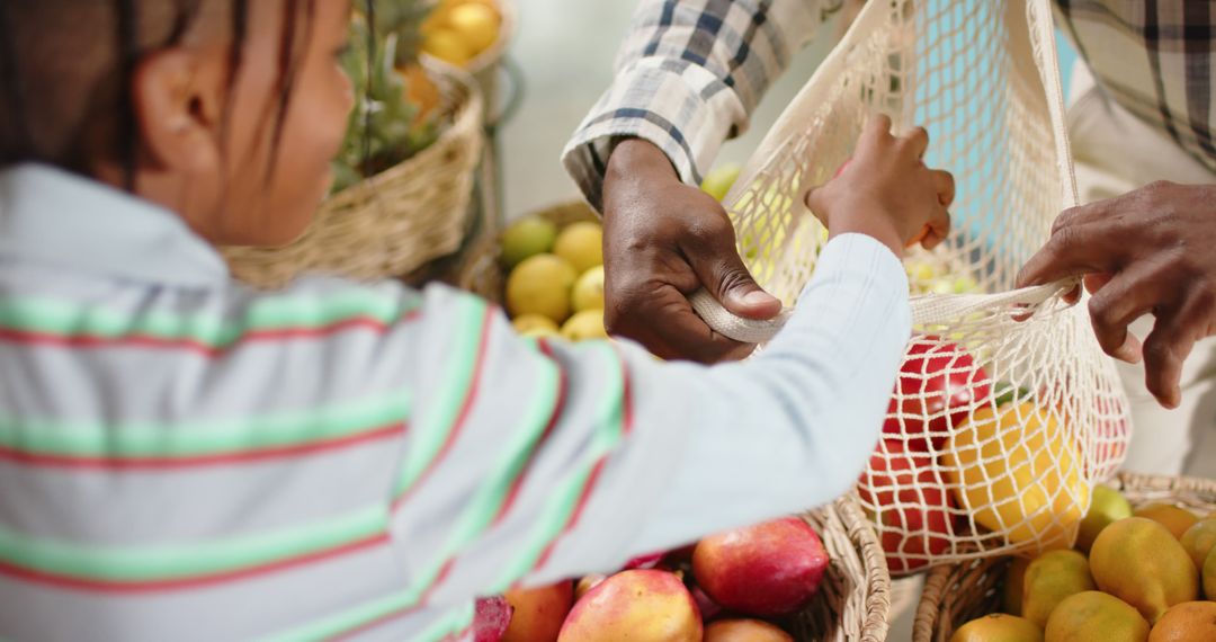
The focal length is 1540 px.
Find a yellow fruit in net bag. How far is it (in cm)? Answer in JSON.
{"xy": [1018, 474], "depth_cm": 91.4}
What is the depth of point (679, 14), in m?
1.01
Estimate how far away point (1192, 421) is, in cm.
115.4
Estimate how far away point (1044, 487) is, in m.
0.91
